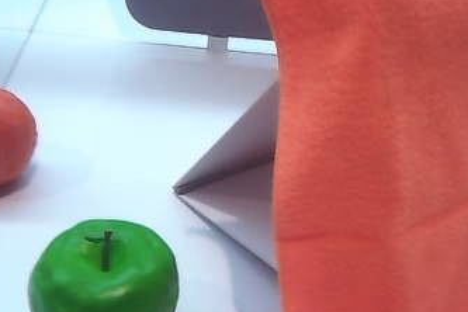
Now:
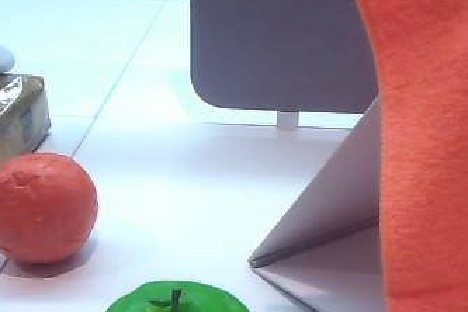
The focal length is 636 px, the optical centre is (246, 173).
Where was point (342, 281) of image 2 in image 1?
[252, 208]
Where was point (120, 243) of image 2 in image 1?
[59, 166]
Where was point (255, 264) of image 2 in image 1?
[178, 191]
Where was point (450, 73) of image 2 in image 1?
[332, 74]
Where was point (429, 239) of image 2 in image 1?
[309, 200]
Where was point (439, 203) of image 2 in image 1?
[317, 173]
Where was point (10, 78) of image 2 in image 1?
out of view
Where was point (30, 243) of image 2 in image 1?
out of view
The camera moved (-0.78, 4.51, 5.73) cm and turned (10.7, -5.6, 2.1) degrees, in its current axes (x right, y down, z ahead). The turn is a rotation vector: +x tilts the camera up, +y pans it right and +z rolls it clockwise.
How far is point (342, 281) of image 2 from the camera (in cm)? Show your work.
Same point in image 1: (252, 208)
Lens distortion: small
With the camera's turn undone = (252, 208) rotated by (-10.7, 5.6, -2.1) degrees = (319, 329)
Disparity in y = 329 - 281 = 48 px
Pixels from centre = 329 - 173 = 156 px
Depth = (focal length · move down - pixels from centre · move ahead) / disparity = (636 · 4.51 - 156 · 5.73) / 48 = (2868.36 - 893.88) / 48 = 1974.48 / 48 = 41.1 cm
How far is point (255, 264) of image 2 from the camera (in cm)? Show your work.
Same point in image 1: (178, 191)
Lens distortion: small
With the camera's turn undone = (178, 191) rotated by (-10.7, 5.6, -2.1) degrees = (243, 313)
Disparity in y = 313 - 264 = 49 px
Pixels from centre = 313 - 173 = 140 px
Depth = (focal length · move down - pixels from centre · move ahead) / disparity = (636 · 4.51 - 140 · 5.73) / 49 = (2868.36 - 802.2) / 49 = 2066.16 / 49 = 42.2 cm
